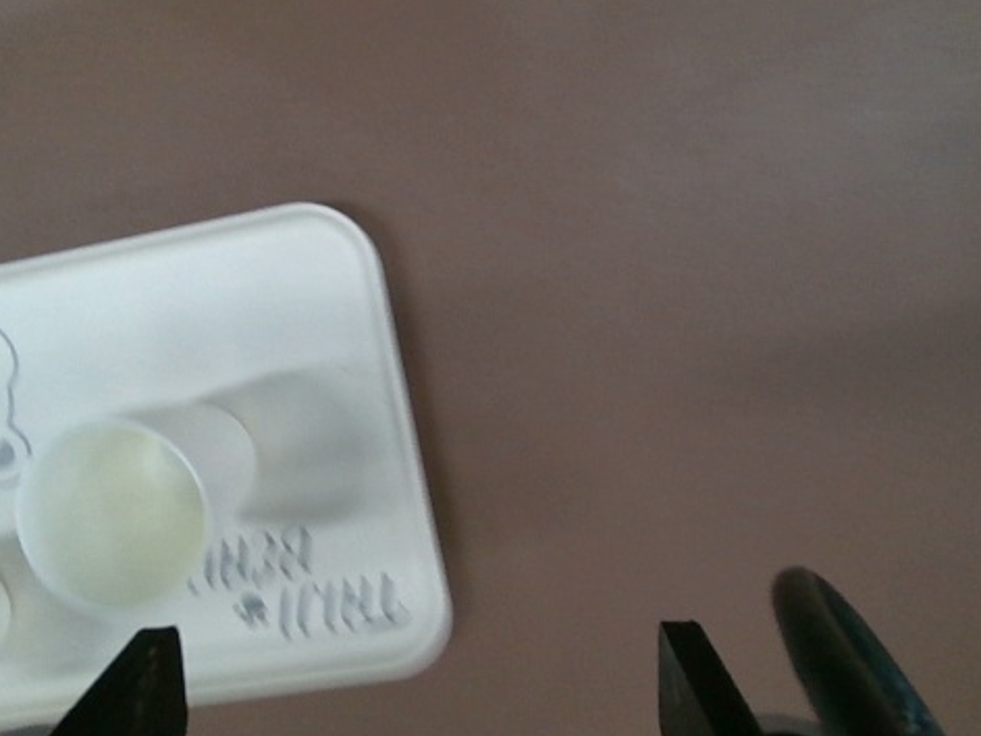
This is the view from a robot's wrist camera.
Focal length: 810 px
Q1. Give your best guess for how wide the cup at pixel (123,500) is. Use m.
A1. 0.100

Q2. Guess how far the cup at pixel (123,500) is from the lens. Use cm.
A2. 33.0

